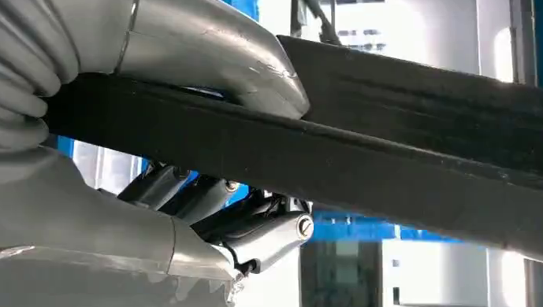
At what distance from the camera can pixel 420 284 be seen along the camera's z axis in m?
2.40

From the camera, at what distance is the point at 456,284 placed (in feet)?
7.69

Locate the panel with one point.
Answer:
(452,163)

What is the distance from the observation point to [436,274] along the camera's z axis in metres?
2.35

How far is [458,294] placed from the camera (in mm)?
2362
